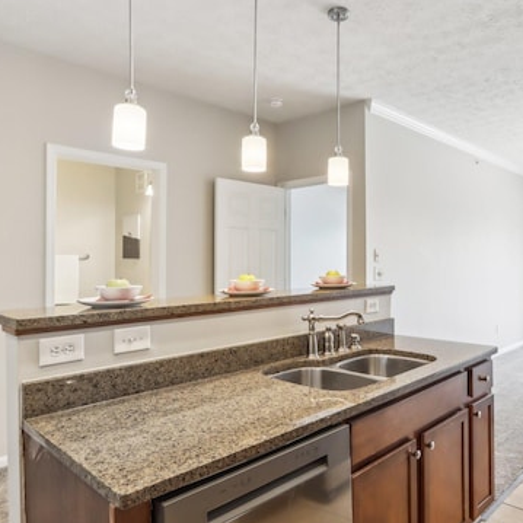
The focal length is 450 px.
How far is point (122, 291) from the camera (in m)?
1.67
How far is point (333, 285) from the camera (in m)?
2.50
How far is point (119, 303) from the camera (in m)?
1.65
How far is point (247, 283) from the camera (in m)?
2.10
